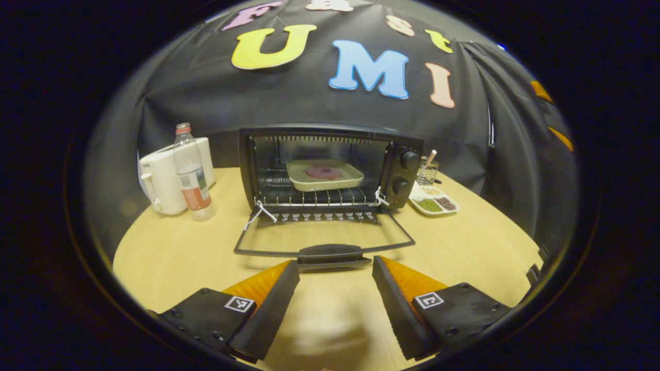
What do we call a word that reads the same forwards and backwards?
Such a word is called a palindrome.
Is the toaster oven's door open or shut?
Open
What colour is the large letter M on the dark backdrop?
The letter M is blue.
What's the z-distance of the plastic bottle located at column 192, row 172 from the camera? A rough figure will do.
24 cm
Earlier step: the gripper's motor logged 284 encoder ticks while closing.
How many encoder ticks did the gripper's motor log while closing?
It logged 284 encoder ticks.
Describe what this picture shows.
A gripper faces a black toaster oven holding a pale dish on a light wooden table, with a bottle and a white appliance to the left, a sectioned tray to the right, and colourful letters on a dark backdrop behind.
